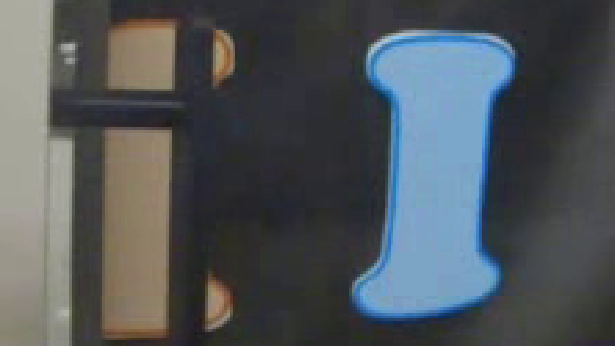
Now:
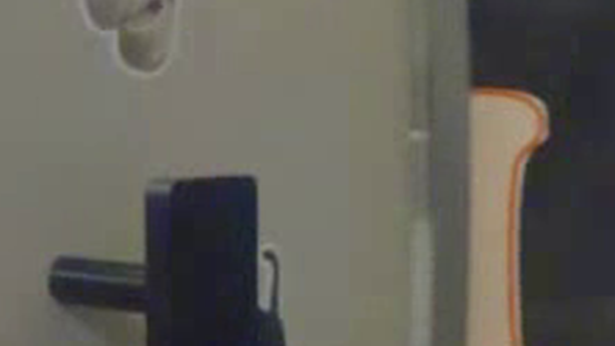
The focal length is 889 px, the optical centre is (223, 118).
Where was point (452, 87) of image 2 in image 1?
[96, 17]
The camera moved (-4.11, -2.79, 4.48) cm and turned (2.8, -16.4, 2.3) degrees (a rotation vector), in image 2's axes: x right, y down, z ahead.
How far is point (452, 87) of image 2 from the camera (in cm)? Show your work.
Same point in image 1: (96, 17)
Lens distortion: too large to triangulate
Depth ≈ 34.6 cm
